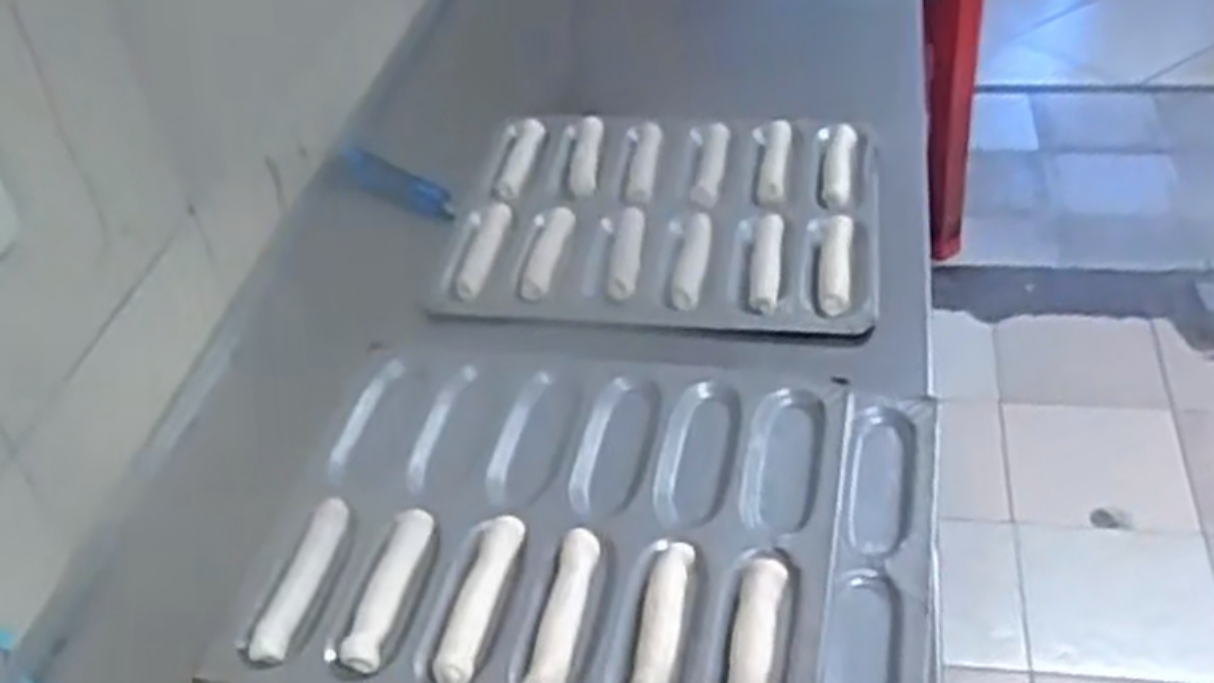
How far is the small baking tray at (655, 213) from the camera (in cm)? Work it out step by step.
Edge pixels: (459, 213), (877, 233)
Real size ≈ 40.7 cm
Size in the image = √((877 − 459)² + (233 − 213)²) = 418 px
Focal length ≈ 1160 px
Distance = focal length × real size / size in the image = 1160 × 40.7 / 418 = 112.9 cm
